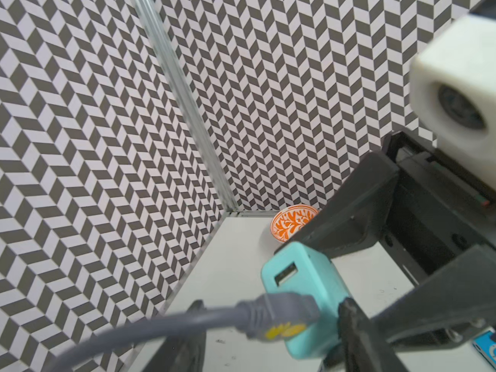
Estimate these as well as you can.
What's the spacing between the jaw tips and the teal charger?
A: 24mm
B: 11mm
A
